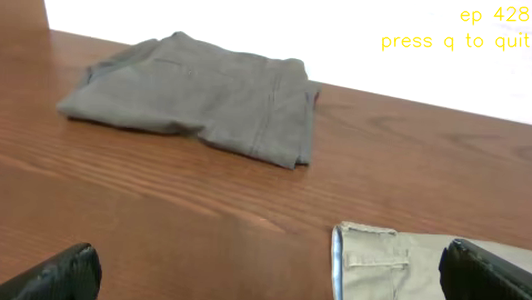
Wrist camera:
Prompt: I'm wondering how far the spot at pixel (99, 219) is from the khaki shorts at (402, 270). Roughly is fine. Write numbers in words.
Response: Twenty-five centimetres.

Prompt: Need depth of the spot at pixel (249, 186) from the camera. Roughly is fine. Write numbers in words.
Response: Thirty-seven centimetres.

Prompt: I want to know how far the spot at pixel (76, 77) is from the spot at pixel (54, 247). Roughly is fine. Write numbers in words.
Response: Thirty-two centimetres.

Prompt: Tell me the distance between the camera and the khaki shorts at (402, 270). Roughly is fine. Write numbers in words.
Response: Twenty-seven centimetres.

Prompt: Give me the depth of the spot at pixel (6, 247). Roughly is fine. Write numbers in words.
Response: Twenty-eight centimetres.

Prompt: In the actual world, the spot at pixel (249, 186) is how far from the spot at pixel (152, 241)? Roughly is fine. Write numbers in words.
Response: Eleven centimetres.

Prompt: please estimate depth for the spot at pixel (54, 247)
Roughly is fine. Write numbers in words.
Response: Twenty-nine centimetres.

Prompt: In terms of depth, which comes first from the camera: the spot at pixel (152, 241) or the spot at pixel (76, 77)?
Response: The spot at pixel (152, 241).

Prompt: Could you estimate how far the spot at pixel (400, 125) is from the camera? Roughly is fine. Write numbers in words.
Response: Fifty-one centimetres.

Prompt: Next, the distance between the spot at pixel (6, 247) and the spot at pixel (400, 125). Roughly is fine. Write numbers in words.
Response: Forty-seven centimetres.

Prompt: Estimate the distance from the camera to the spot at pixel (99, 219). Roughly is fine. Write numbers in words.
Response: Thirty-one centimetres.

